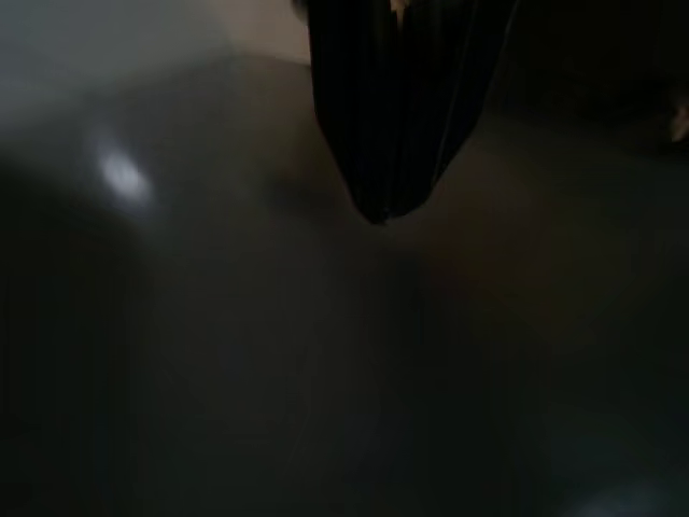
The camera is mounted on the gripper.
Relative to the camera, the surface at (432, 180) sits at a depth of 8.8 cm.
